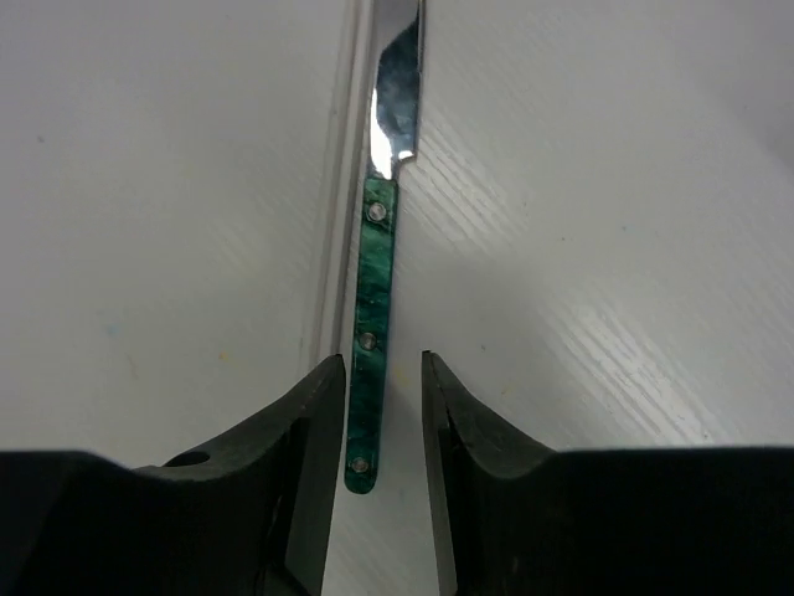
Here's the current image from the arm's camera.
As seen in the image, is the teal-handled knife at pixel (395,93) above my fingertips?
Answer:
Yes
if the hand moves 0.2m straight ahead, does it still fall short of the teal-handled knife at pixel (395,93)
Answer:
No
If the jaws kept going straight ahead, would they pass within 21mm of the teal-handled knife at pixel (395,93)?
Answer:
No
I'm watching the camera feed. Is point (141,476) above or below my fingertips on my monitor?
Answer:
Below
